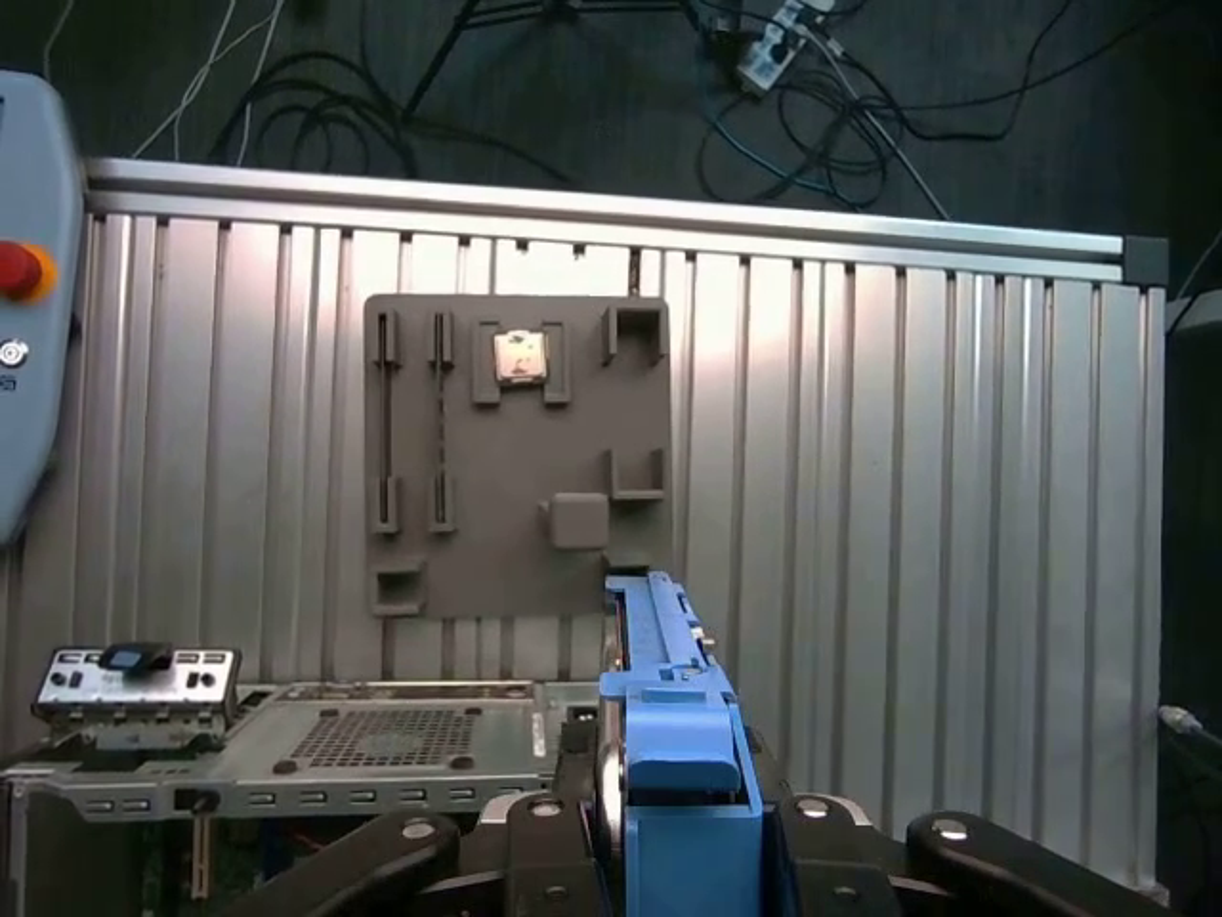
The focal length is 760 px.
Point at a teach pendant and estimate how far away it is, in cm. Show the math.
Position in the image: (31, 289)
Endpoints: (42, 83), (42, 488)
Span in the image = 488 - 83 = 405 px
Physical span ≈ 25.1 cm
Depth = focal length * physical span / span in the image = 760 * 25.1 / 405 = 47.1 cm
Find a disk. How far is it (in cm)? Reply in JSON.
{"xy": [659, 671], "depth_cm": 14.2}
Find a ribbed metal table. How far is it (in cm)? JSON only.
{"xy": [917, 478], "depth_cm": 55.6}
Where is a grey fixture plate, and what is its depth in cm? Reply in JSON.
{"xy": [518, 459], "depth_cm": 51.3}
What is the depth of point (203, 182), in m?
0.503
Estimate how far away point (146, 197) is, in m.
0.499
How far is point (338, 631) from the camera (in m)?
0.507
